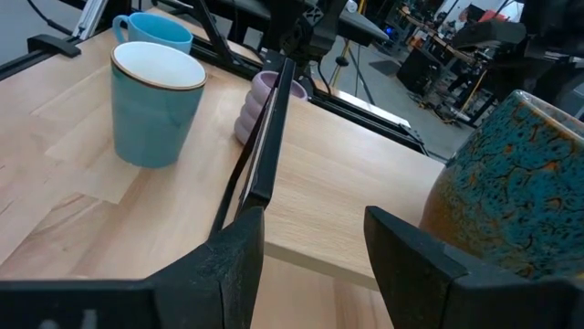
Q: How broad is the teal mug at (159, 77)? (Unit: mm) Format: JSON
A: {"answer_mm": 84}
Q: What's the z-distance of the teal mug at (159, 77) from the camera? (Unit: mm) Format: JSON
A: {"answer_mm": 289}
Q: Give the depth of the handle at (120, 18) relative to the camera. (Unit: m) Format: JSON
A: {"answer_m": 0.427}
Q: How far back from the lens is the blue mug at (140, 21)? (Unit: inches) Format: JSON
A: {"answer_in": 16.9}
